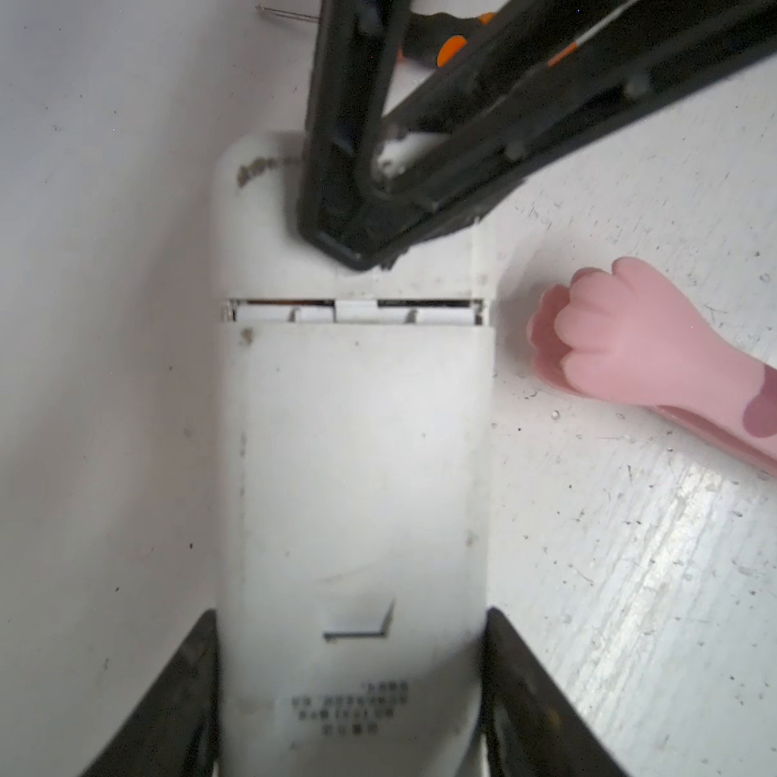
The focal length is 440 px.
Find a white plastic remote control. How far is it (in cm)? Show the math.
Location: (352, 471)
Opposite edges: (218, 453), (489, 453)
Size in the image = 489 - 218 = 271 px
Actual size ≈ 5.2 cm
Depth = focal length × actual size / size in the image = 440 × 5.2 / 271 = 8.4 cm
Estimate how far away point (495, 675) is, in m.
0.081
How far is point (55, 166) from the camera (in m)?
0.228
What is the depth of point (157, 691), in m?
0.071
